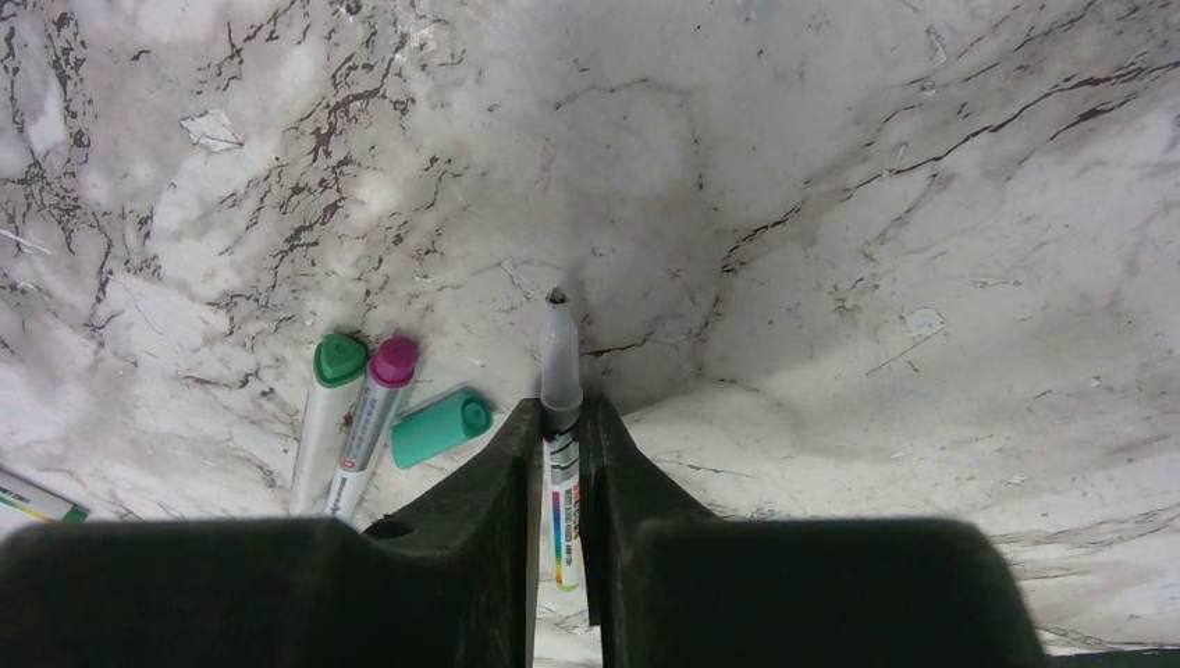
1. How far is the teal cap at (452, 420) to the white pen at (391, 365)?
1 in
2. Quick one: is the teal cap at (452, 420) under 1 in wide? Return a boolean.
True
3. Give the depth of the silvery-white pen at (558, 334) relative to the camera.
5 in
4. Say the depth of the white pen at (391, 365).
6 in
